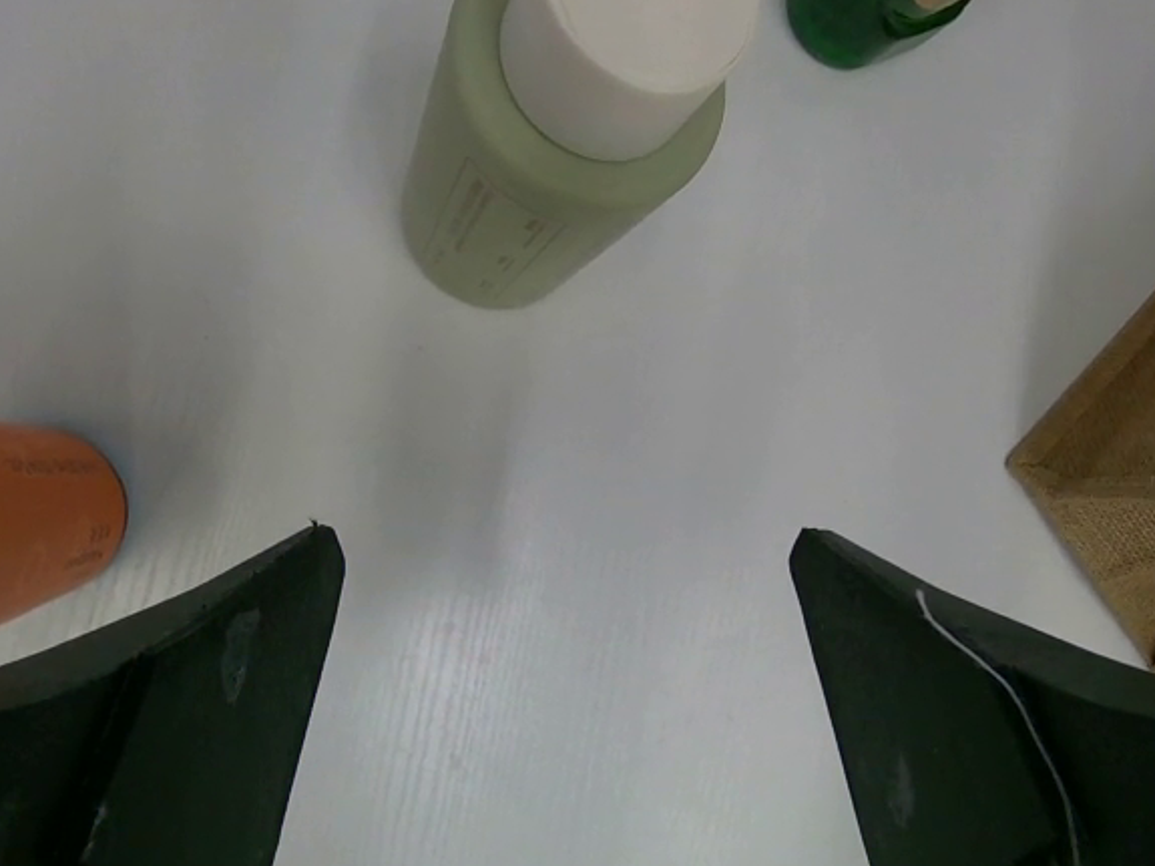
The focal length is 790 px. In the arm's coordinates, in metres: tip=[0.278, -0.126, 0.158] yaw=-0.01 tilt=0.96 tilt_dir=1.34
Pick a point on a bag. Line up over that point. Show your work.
Bag: pixel (1141, 469)
Where the gripper would land: (453, 525)
Error right in the image: about 0.285 m
Error up in the image: about 0.027 m
Image right, in the arm's axes = (cos(yaw), sin(yaw)) = (cos(-0.01), sin(-0.01)) = (1.000, -0.010)
Image up, in the arm's axes = (-sin(yaw), cos(yaw)) = (0.010, 1.000)
Move = error right * image right + error up * image up = 0.285 * (1.000, -0.010) + 0.027 * (0.010, 1.000) = (0.285, 0.024) m
Target = tip + move = (0.278, -0.126) + (0.285, 0.024) = (0.563, -0.102) m
Length of the move = sqrt(0.285^2 + 0.024^2) = 0.286 m
Already lined up (within 0.02 m)? 0.286 >= 0.02, so no
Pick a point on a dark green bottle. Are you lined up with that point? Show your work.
Dark green bottle: pixel (870, 5)
Where the gripper would land: (453, 525)
Error right in the image: about 0.149 m
Error up in the image: about 0.203 m
Image right, in the arm's axes = (cos(yaw), sin(yaw)) = (cos(-0.01), sin(-0.01)) = (1.000, -0.010)
Image up, in the arm's axes = (-sin(yaw), cos(yaw)) = (0.010, 1.000)
Move = error right * image right + error up * image up = 0.149 * (1.000, -0.010) + 0.203 * (0.010, 1.000) = (0.151, 0.202) m
Target = tip + move = (0.278, -0.126) + (0.151, 0.202) = (0.429, 0.076) m
Length of the move = sqrt(0.151^2 + 0.202^2) = 0.252 m
Lined up (within 0.02 m)? 0.252 >= 0.02, so no
